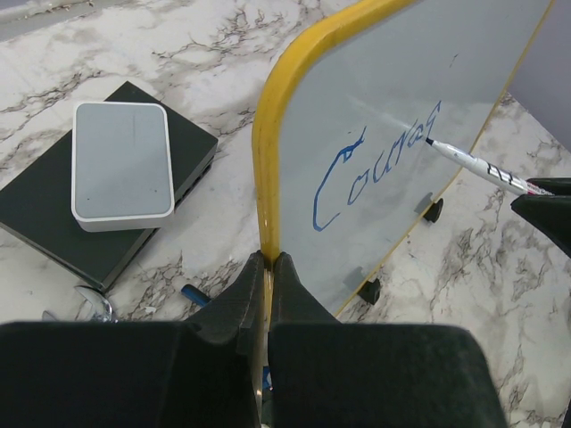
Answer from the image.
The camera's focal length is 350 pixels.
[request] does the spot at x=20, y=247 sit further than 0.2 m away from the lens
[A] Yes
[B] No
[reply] A
